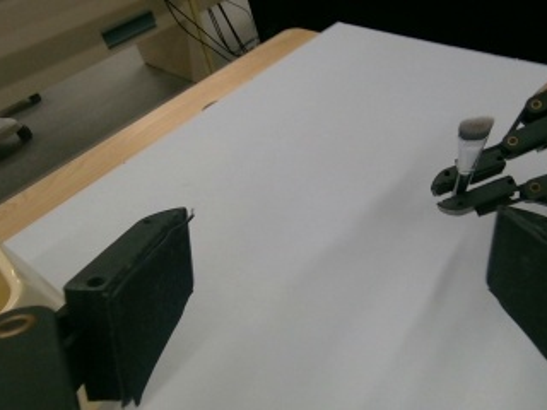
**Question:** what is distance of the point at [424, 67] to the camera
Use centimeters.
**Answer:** roughly 45.6 cm

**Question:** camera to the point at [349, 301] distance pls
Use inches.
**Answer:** roughly 10.3 in

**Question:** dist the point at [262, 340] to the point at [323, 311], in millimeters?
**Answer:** roughly 47 mm

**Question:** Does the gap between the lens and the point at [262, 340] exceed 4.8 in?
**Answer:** yes

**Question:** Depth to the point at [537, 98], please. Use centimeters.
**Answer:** roughly 18.3 cm

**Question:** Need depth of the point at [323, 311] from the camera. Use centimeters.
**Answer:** roughly 25.9 cm

